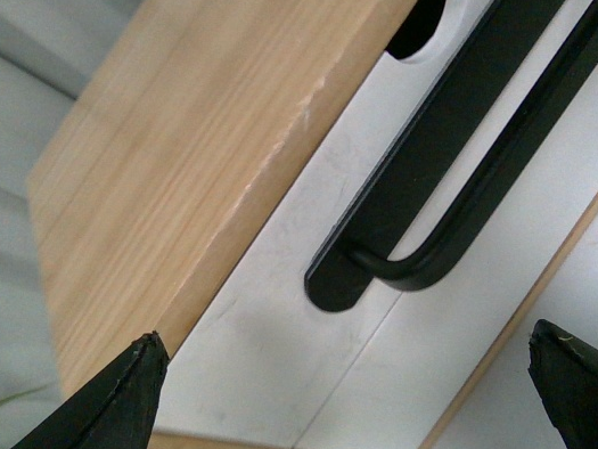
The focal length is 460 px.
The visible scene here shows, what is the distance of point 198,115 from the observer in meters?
0.172

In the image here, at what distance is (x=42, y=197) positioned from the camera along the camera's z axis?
27.7cm

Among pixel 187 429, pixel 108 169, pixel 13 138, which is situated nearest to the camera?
pixel 187 429

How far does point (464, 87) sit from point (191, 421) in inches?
5.63

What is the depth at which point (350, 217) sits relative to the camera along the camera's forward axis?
0.484 ft

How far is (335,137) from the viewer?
14.1 centimetres

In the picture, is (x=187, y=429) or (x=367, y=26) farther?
(x=187, y=429)

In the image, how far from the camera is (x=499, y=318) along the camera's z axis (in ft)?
0.853

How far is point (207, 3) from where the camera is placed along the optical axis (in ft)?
0.750

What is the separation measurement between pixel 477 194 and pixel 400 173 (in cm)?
2.5

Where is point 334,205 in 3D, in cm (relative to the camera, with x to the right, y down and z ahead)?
(1.2, -0.6, 15.0)

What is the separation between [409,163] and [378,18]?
4.5cm

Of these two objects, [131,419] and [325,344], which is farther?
[325,344]

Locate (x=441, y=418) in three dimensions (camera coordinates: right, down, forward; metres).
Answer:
(0.084, 0.115, 0.267)

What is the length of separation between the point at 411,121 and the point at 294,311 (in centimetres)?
7.5

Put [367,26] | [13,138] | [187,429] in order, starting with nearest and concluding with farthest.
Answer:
[367,26] < [187,429] < [13,138]

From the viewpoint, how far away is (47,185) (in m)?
0.281

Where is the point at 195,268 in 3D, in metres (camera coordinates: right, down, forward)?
(-0.030, 0.013, 0.130)

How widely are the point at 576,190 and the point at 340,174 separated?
0.177 meters

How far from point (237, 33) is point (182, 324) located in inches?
4.66

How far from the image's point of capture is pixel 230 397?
0.157 meters

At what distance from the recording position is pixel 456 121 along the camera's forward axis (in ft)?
0.494

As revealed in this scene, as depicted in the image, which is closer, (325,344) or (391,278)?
(391,278)
